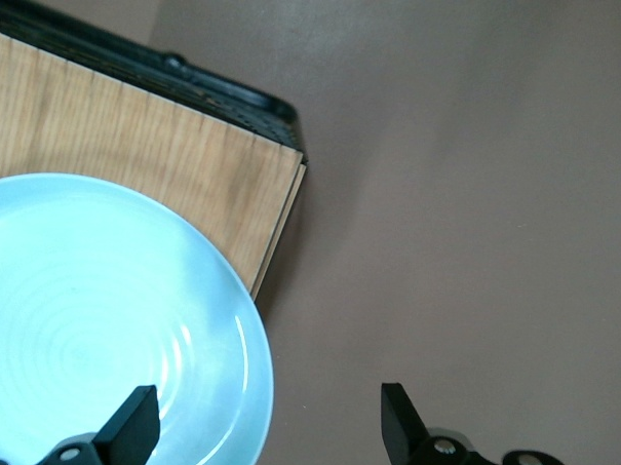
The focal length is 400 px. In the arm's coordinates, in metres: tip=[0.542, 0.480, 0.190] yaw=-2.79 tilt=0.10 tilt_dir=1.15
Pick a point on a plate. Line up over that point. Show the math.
Plate: pixel (88, 328)
Spot straight below the gripper: (273, 375)
Error right in the picture ≈ -0.088 m
Error up in the picture ≈ 0.018 m
Picture right, in the arm's axes = (cos(yaw), sin(yaw)) = (cos(-2.79), sin(-2.79)) = (-0.939, -0.344)
Picture up, in the arm's axes = (-sin(yaw), cos(yaw)) = (0.344, -0.939)
Move = error right · picture right + error up · picture up = -0.088 · (-0.939, -0.344) + 0.018 · (0.344, -0.939) = (0.089, 0.013) m
Goal = tip + move = (0.542, 0.480) + (0.089, 0.013) = (0.631, 0.493) m
Length of the move = √(0.089² + 0.013²) = 0.090 m
Already lined up (within 0.02 m)? 0.090 ≥ 0.02, so no
